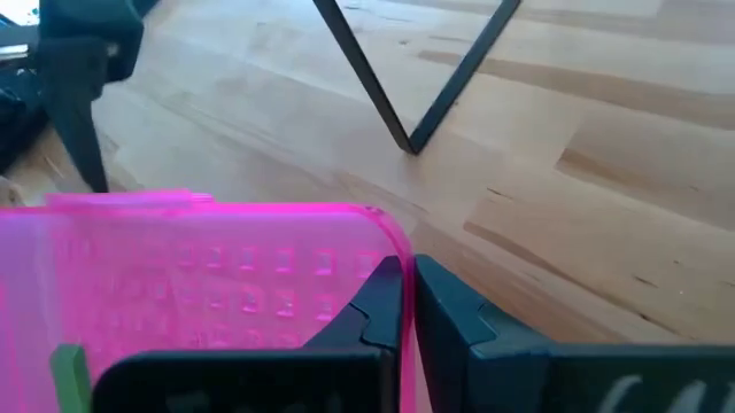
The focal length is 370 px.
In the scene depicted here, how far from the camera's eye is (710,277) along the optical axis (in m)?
0.138

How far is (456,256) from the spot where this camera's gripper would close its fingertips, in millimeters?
76

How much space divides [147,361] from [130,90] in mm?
455

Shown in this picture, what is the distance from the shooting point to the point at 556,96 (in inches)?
7.70

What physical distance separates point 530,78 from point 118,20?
237 millimetres

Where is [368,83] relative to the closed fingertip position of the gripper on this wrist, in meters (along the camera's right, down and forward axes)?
(-0.013, -0.074, 0.056)

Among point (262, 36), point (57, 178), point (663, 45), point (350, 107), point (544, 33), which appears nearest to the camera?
point (663, 45)

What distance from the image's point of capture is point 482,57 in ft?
0.741

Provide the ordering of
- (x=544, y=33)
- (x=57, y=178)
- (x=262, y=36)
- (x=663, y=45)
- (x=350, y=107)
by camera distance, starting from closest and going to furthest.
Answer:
(x=663, y=45)
(x=544, y=33)
(x=350, y=107)
(x=262, y=36)
(x=57, y=178)

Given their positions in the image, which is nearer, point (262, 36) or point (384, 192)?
point (384, 192)

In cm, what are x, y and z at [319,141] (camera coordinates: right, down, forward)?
(-3.7, -4.4, 24.9)

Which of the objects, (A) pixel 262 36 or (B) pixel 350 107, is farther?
(A) pixel 262 36

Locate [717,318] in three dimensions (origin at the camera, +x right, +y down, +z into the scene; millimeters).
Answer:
(123, 40, 132)

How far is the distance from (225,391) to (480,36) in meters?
0.249

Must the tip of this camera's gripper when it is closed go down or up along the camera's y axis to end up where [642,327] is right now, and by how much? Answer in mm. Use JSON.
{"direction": "down", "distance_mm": 27}

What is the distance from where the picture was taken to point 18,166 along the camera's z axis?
0.412 metres

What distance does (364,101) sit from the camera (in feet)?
0.819

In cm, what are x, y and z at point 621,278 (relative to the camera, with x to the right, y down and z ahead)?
(10.0, 2.9, 14.9)

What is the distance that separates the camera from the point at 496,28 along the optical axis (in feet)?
0.762

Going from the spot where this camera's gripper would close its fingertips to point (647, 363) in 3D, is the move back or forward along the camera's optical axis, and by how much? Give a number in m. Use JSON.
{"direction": "back", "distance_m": 0.074}

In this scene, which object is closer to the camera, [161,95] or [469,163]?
[469,163]

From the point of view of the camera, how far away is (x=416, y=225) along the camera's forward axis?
0.195 metres

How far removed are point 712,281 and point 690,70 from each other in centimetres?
10.2

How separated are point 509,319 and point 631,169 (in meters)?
0.137

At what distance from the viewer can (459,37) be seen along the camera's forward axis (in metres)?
0.241

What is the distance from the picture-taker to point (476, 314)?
0.069 meters
